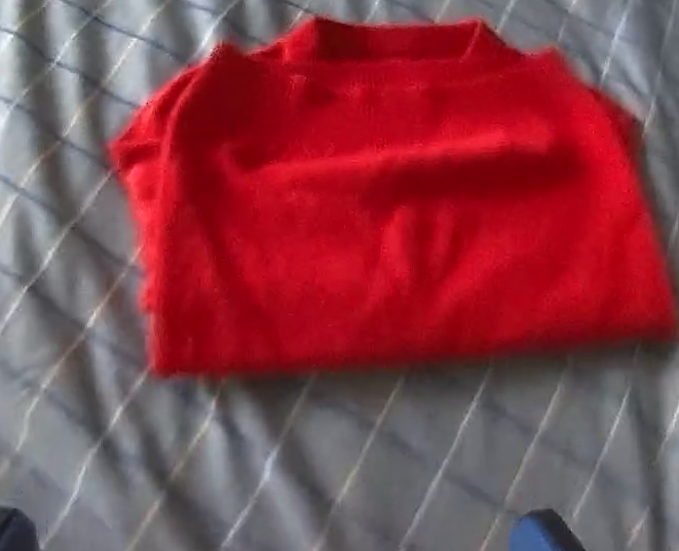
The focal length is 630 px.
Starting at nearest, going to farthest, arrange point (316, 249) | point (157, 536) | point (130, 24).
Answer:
point (157, 536) < point (316, 249) < point (130, 24)

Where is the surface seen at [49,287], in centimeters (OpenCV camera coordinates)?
(-18.4, 0.5, 37.2)

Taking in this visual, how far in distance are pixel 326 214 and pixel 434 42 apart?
17.5 cm

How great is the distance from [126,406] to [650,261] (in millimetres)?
368

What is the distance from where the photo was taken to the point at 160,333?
348 mm

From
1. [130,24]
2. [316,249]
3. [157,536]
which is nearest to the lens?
[157,536]

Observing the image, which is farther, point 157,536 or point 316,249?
point 316,249

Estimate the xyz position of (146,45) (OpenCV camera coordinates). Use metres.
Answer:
(-0.140, -0.175, 0.434)

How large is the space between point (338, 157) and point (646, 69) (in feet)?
0.99

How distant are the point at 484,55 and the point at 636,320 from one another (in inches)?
8.74

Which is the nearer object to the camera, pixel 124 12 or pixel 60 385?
pixel 60 385

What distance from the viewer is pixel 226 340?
35.6cm

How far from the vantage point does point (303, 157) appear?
40.9 cm

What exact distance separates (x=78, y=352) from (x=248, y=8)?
288 mm

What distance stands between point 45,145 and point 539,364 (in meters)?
0.37

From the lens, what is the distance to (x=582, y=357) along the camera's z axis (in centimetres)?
39.8

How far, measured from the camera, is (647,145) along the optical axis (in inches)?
18.15

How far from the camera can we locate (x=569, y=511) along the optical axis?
0.37 meters

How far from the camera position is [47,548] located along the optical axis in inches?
12.79

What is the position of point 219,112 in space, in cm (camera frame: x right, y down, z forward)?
(-7.8, -11.0, 40.5)

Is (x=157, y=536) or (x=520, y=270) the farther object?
(x=520, y=270)

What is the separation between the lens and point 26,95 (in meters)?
0.41

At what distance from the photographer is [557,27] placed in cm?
49.3
